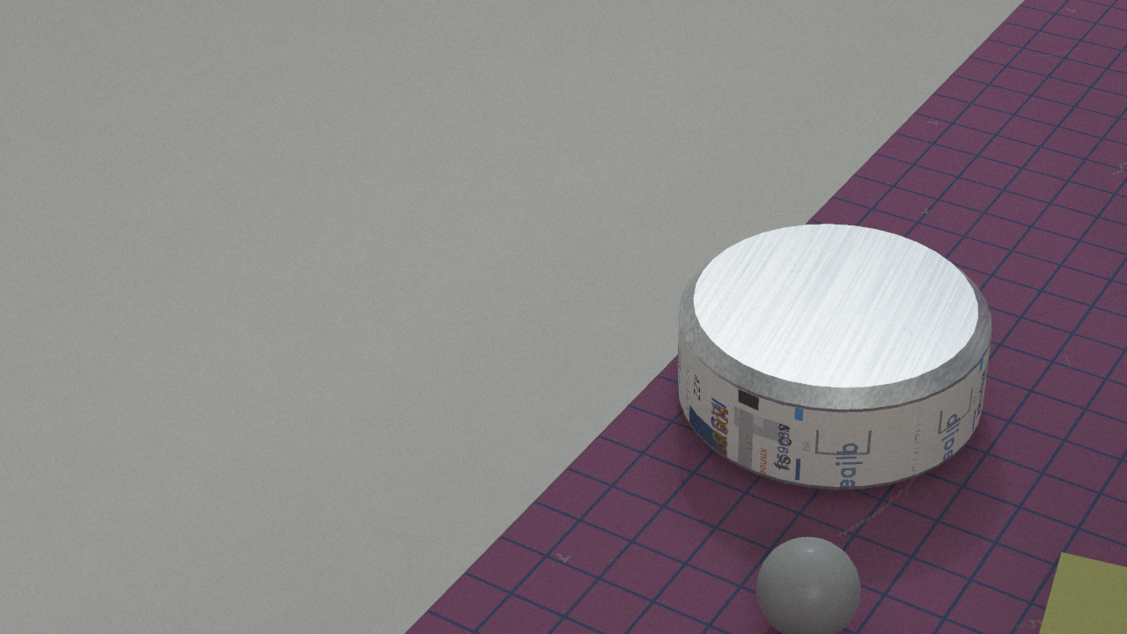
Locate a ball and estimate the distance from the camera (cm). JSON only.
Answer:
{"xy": [808, 587], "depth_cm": 44.9}

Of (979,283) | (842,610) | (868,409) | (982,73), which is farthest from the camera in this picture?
(982,73)

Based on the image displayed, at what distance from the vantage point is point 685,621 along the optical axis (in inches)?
18.56

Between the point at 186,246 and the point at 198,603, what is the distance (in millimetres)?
489

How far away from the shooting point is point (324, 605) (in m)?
1.408

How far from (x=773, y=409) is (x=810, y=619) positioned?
0.212ft

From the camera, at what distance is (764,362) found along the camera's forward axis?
498 mm

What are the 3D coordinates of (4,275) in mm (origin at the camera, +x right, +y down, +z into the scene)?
(-521, -39, 1776)

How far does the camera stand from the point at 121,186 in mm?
1899

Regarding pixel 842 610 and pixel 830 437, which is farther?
pixel 830 437

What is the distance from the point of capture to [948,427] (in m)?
0.504

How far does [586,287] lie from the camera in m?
1.731

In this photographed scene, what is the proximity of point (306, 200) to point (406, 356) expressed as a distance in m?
0.283

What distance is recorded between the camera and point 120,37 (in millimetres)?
2161

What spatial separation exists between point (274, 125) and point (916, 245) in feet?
4.963

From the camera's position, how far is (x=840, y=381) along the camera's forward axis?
0.491m

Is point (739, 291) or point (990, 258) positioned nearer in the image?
point (739, 291)

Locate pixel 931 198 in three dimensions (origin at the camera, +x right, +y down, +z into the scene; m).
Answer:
(0.121, -0.039, 0.626)
